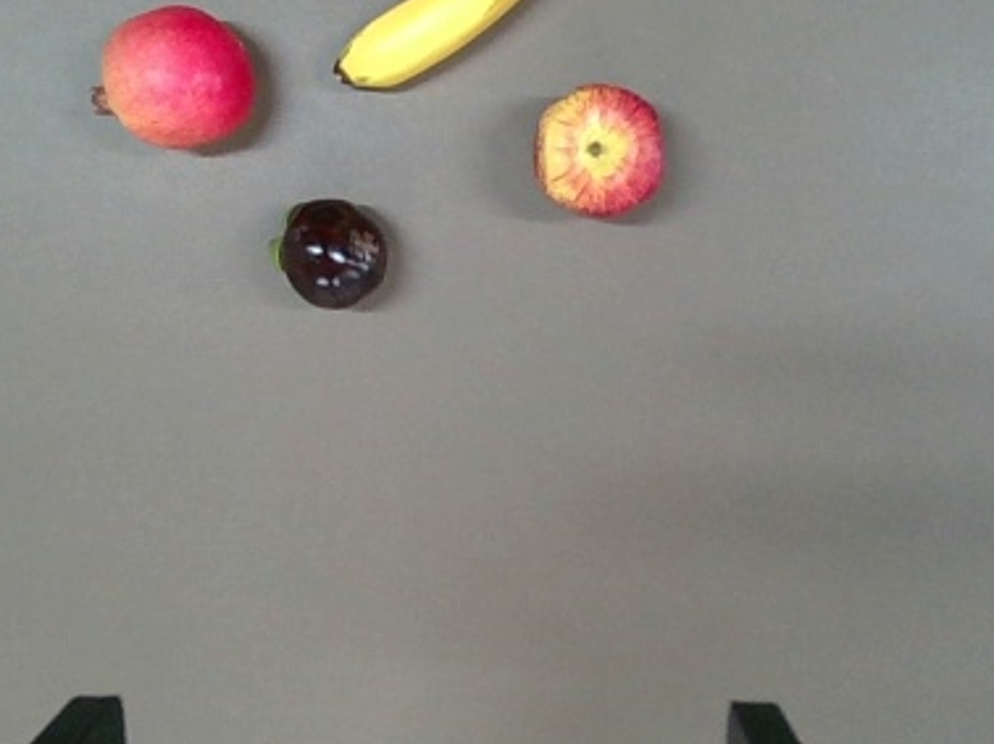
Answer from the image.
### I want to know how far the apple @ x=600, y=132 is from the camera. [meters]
0.525 meters

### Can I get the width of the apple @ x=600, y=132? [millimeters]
64 millimeters

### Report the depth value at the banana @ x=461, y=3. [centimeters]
54.2 centimeters

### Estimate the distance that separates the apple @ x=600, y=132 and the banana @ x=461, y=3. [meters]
0.104 meters

